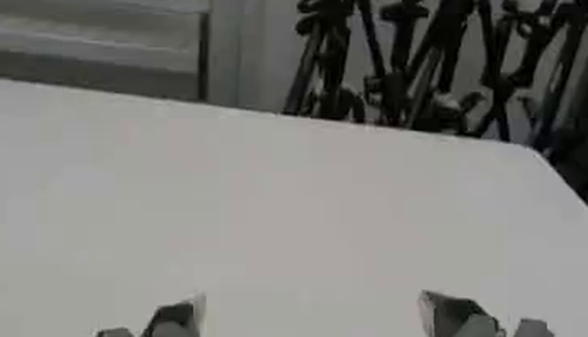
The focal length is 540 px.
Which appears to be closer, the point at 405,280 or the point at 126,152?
the point at 405,280

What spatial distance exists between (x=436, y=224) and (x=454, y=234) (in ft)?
0.058

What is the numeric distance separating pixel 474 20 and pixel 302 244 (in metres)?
1.296

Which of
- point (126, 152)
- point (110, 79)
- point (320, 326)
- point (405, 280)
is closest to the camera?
point (320, 326)

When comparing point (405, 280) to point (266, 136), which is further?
point (266, 136)

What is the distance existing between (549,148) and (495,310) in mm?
987

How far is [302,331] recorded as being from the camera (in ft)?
1.027

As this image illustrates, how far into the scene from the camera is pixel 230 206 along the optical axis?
43.6cm

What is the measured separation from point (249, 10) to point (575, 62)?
2.765ft

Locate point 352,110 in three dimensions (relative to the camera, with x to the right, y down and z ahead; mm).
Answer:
(130, -126, 1199)

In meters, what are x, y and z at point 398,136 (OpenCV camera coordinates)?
(0.120, -0.036, 0.623)

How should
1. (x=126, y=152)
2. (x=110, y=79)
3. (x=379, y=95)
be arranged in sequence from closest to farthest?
(x=126, y=152) < (x=379, y=95) < (x=110, y=79)

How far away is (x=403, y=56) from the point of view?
3.931 ft

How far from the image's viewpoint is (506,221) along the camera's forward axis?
0.468m

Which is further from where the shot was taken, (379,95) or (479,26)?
(479,26)

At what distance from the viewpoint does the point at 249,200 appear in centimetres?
45.1

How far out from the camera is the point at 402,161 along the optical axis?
560mm

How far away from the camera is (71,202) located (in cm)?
41.7

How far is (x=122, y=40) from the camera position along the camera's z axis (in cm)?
113.1

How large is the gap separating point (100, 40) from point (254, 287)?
35.59 inches

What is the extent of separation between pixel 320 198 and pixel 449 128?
2.940 feet

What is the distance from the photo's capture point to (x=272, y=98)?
1611mm

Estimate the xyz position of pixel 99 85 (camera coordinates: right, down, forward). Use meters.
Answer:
(-0.517, -0.218, 1.462)
